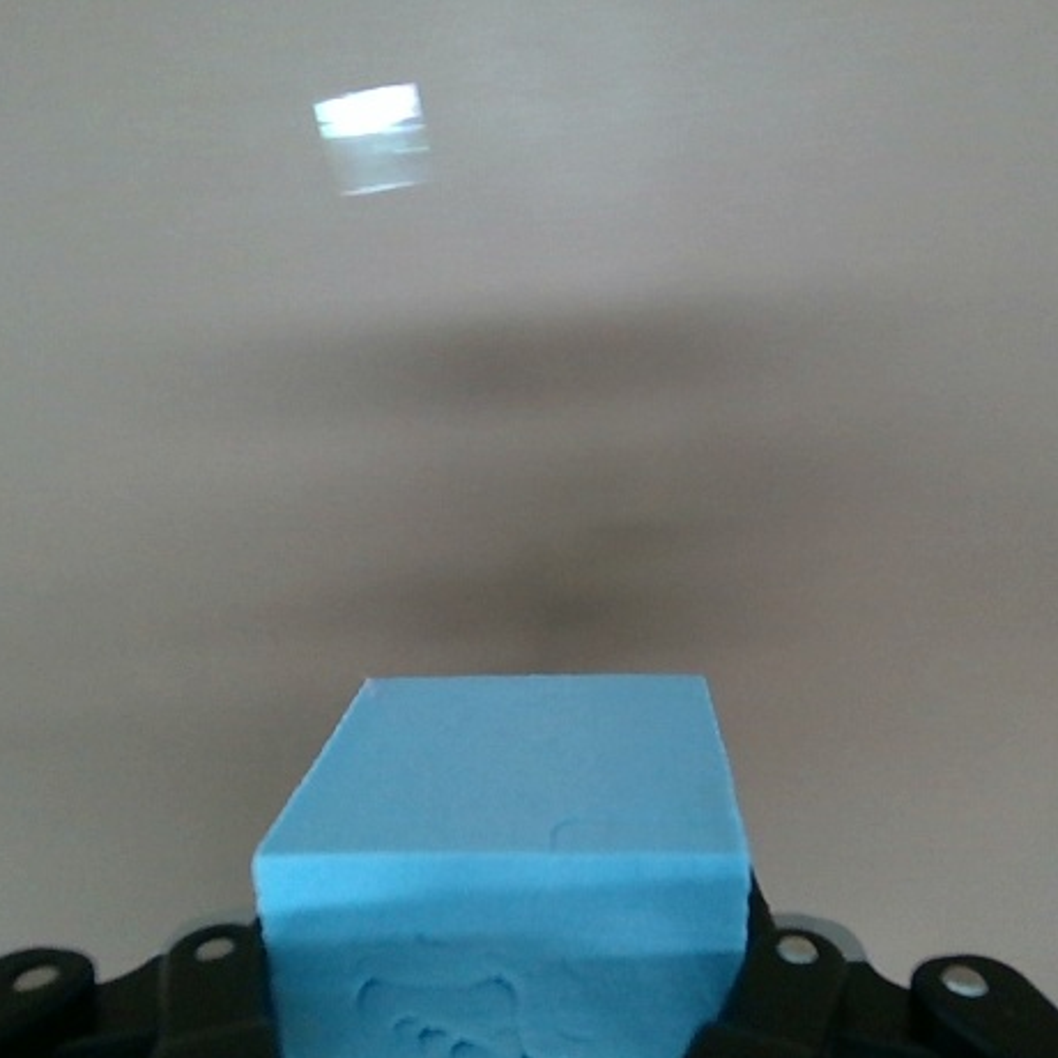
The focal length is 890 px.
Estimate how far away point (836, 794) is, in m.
0.374
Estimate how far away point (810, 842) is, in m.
0.382
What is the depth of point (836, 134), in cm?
28.8
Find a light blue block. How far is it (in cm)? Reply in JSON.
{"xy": [500, 875], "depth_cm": 10.5}
